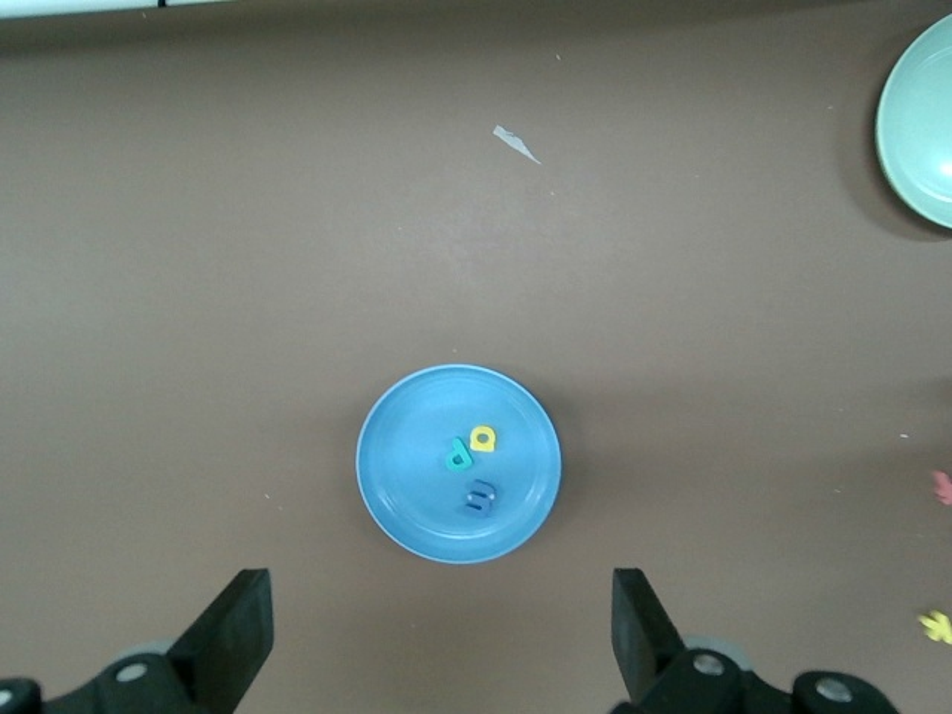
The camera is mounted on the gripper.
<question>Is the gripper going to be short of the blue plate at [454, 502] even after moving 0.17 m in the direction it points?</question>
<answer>Yes.</answer>
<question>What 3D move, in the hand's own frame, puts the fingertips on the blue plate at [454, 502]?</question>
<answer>Left by 0.017 m, down by 0.113 m, forward by 0.406 m.</answer>
